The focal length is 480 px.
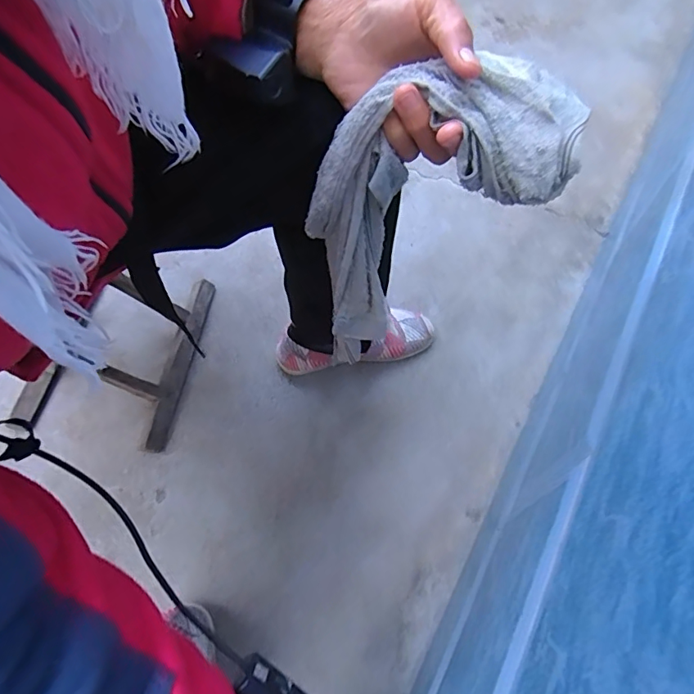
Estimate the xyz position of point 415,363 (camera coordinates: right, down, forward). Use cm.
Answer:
(10.6, 2.6, 75.0)

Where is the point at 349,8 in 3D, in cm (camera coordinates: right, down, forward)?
(0.2, -20.3, 29.0)

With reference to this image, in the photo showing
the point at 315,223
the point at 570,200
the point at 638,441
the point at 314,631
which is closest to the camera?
the point at 638,441

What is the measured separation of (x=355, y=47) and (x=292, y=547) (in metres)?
0.557

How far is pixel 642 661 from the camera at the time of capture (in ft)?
0.501

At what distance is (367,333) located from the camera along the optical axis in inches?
17.22

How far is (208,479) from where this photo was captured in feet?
2.193

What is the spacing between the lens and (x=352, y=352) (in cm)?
46.5

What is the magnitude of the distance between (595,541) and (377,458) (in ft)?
1.477

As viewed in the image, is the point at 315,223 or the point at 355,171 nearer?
the point at 355,171

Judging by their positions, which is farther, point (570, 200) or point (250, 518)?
point (570, 200)

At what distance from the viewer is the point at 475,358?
747mm

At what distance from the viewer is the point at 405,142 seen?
0.961ft

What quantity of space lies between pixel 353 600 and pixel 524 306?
1.670ft

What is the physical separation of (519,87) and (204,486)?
59.8 cm

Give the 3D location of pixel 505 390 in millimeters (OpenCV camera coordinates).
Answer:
(235, 65, 719)

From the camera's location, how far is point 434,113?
272 mm

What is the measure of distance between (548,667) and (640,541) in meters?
0.078

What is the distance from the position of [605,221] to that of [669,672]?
86.6 centimetres

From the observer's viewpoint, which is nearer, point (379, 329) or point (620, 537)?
point (620, 537)

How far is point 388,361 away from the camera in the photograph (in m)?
0.757

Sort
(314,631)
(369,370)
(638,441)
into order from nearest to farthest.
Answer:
(638,441) → (314,631) → (369,370)

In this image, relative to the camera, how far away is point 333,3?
29.5 cm
